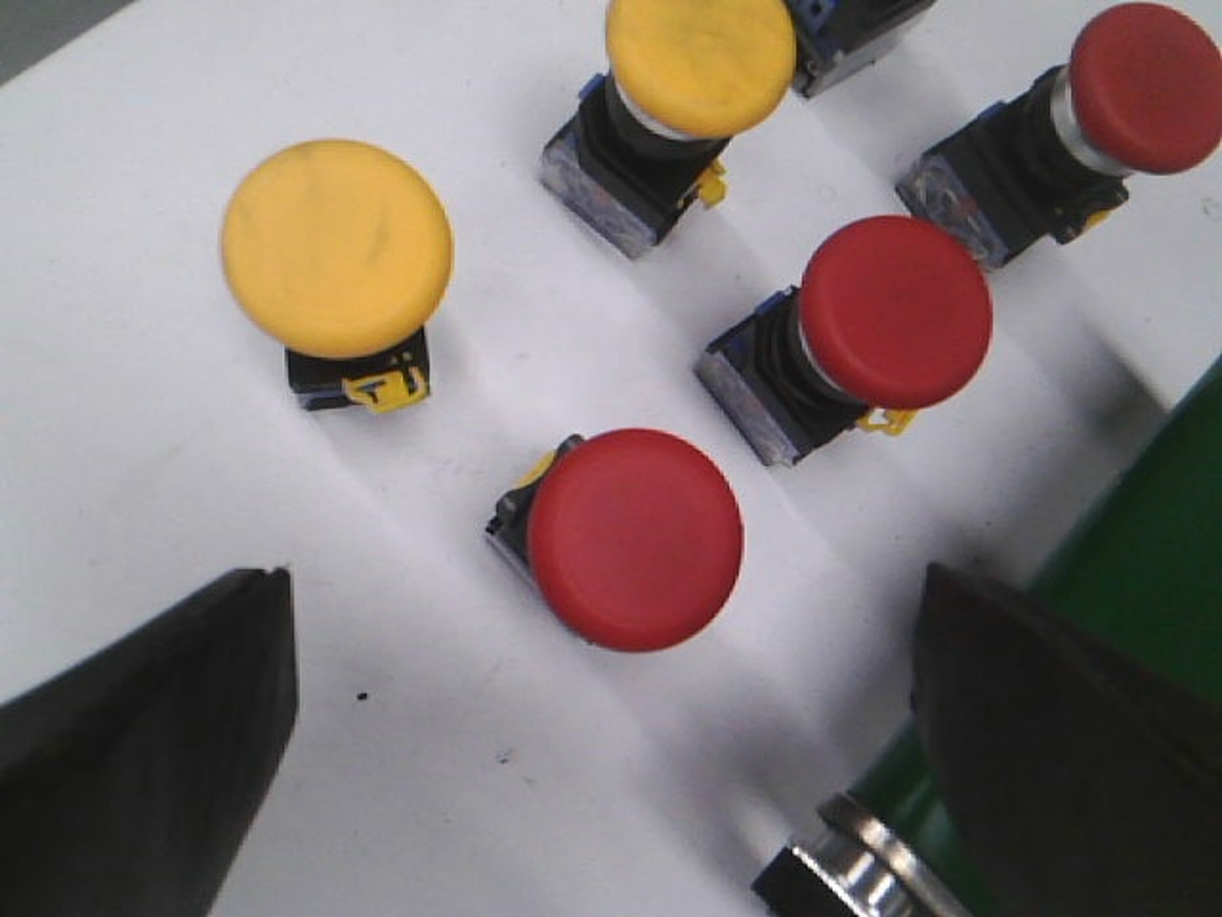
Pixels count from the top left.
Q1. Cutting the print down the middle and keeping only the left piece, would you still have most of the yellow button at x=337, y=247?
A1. Yes

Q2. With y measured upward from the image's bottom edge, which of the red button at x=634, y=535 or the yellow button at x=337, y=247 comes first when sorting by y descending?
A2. The yellow button

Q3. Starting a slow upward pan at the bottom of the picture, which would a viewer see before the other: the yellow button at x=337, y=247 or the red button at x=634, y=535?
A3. The red button

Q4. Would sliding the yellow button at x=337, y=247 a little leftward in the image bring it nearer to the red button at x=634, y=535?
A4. No

